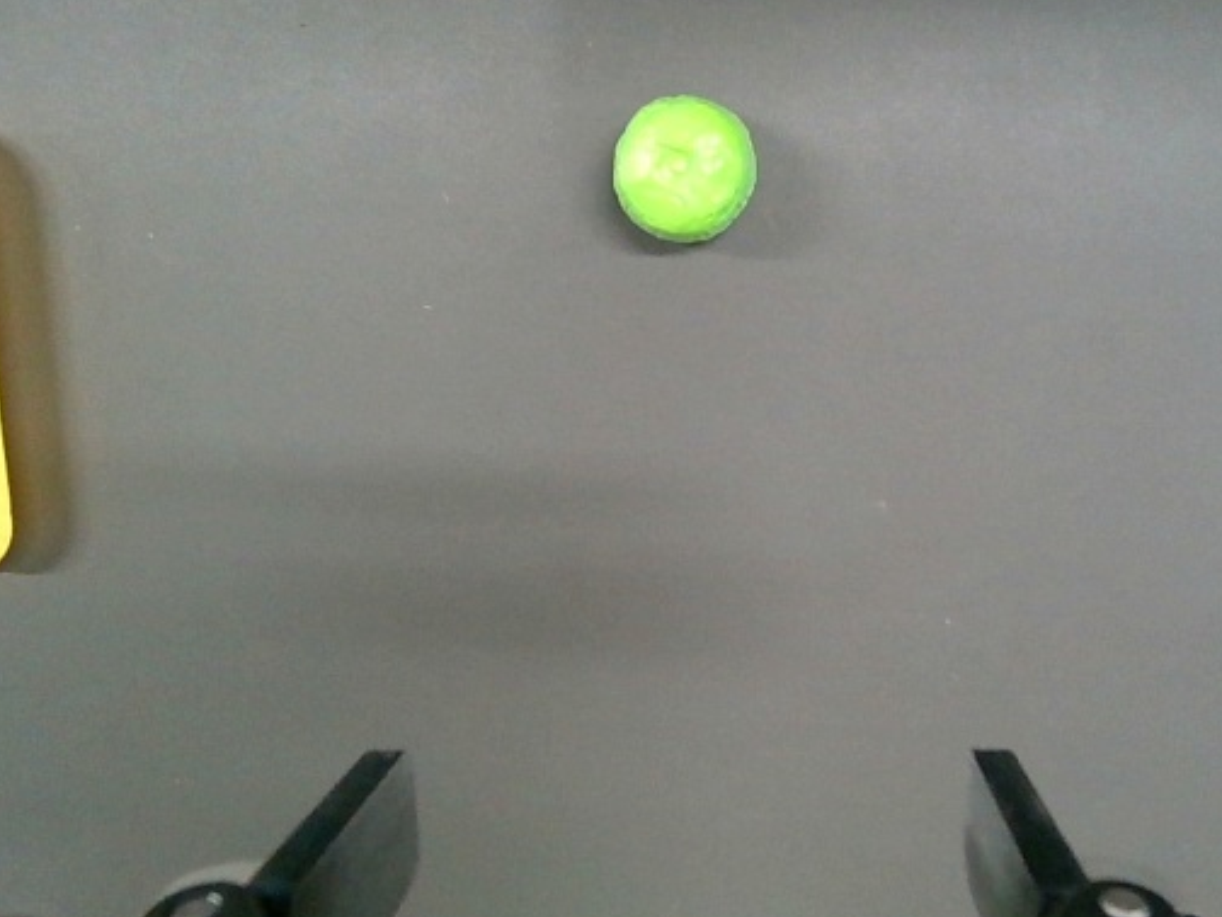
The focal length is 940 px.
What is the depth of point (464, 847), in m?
0.629
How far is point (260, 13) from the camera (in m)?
0.508
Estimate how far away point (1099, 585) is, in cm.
57.4
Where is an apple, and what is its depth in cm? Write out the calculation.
Position in the image: (682, 166)
Edges: (652, 233), (717, 103)
Size in the image = sqrt((717 - 652)**2 + (233 - 103)**2) = 145 px
Real size ~ 7.1 cm
Distance = focal length * real size / size in the image = 940 * 7.1 / 145 = 46.0 cm
